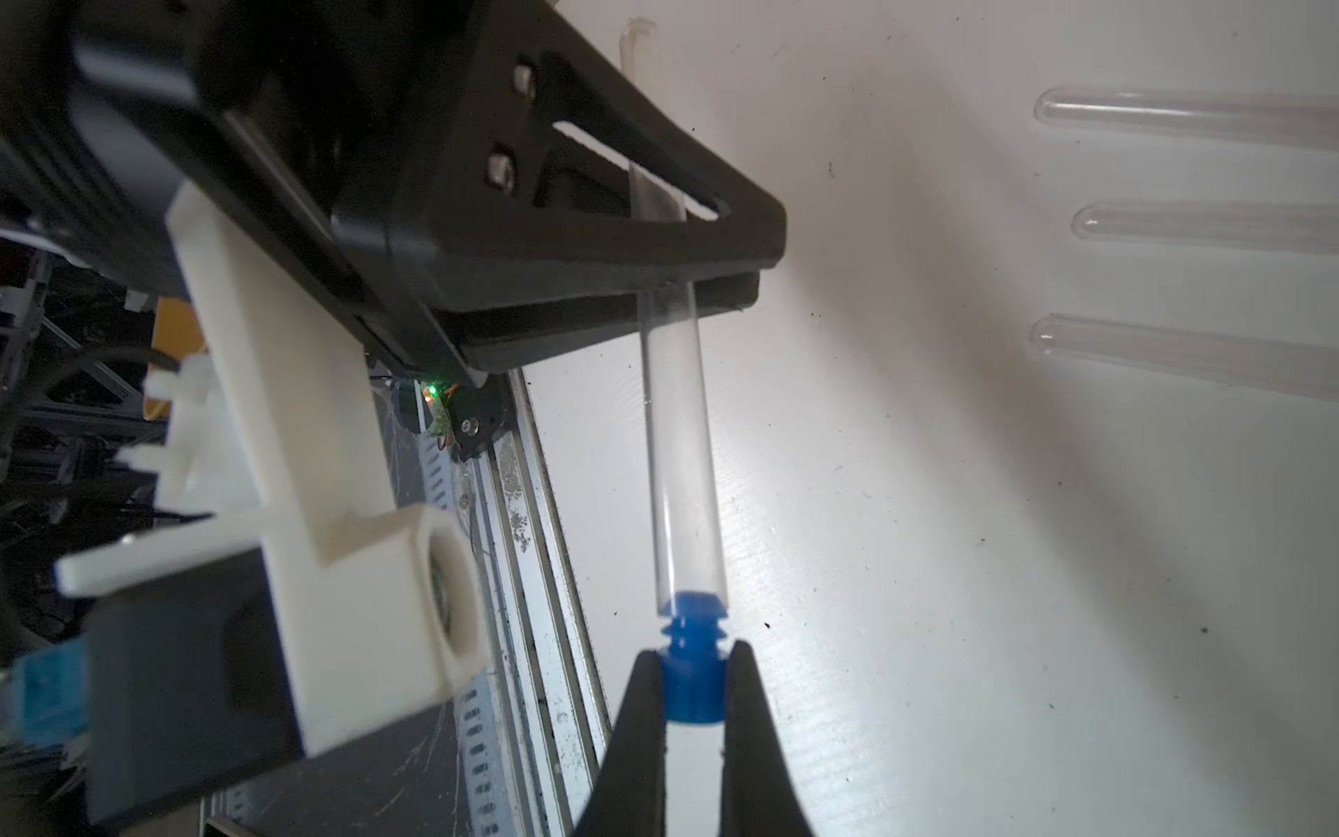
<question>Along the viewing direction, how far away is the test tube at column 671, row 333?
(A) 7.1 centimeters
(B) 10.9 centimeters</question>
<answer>(B) 10.9 centimeters</answer>
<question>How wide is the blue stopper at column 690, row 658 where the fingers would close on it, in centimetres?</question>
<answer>1.2 centimeters</answer>
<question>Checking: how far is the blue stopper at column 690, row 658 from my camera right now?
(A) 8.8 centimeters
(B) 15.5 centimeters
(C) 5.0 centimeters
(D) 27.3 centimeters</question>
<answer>(A) 8.8 centimeters</answer>
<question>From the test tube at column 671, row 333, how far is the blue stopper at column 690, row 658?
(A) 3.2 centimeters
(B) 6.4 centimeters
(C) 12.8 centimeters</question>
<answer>(B) 6.4 centimeters</answer>
